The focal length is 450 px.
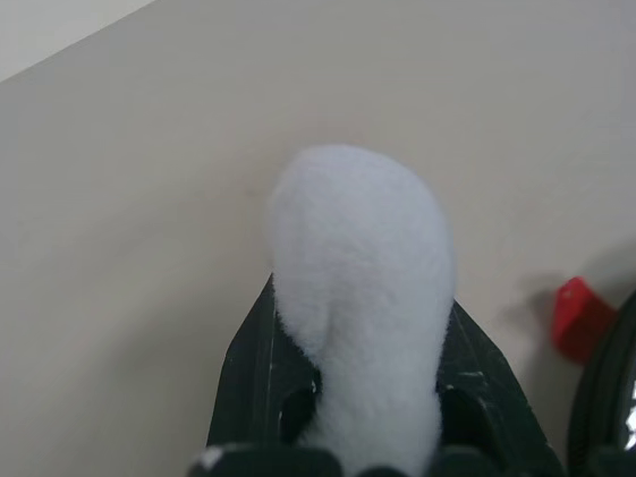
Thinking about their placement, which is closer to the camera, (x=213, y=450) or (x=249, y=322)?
(x=213, y=450)

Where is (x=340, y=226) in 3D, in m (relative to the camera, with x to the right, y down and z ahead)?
(0.003, -0.002, 0.063)

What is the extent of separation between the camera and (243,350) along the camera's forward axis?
0.067m

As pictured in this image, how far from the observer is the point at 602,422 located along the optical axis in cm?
13.3

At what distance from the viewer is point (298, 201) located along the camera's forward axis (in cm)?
6.7

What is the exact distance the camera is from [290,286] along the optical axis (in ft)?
0.222

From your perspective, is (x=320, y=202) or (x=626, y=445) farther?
(x=626, y=445)

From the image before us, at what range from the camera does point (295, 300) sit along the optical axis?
0.220 ft

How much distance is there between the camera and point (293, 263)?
0.067 meters

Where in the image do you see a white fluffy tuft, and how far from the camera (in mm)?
(364, 253), 62 mm

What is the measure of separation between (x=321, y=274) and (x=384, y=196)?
0.014 metres

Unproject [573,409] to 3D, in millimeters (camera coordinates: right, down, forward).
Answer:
(80, 54, 143)

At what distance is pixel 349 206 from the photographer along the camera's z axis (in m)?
0.063

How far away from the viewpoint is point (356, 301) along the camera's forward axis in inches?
2.44

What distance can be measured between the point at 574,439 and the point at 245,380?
12.1cm

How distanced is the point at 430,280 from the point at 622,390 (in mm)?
112

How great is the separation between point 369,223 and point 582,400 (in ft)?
0.397

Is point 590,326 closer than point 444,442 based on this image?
No
